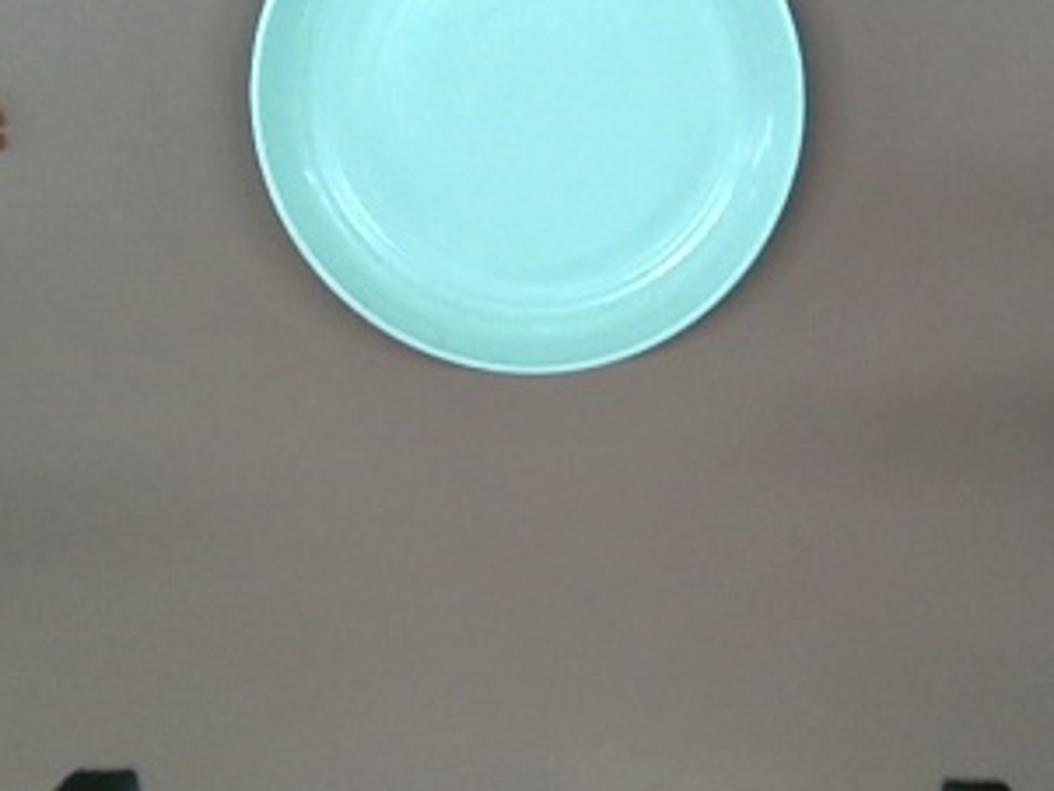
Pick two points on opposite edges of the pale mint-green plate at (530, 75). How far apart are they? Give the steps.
Actual size ≈ 19.8 cm
Edges: (253, 98), (803, 98)
Apparent size = 803 − 253 = 550 px
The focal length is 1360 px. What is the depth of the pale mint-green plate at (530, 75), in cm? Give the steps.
Distance from the camera = focal length × actual size ÷ apparent size = 1360 × 19.8 ÷ 550 = 49.0 cm
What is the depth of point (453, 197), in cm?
51.6
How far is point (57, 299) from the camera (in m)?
0.532
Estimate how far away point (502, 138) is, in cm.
51.1
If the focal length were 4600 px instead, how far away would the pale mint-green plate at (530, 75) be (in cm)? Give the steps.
Distance from the camera = focal length × actual size ÷ apparent size = 4600 × 19.8 ÷ 550 = 165.6 cm
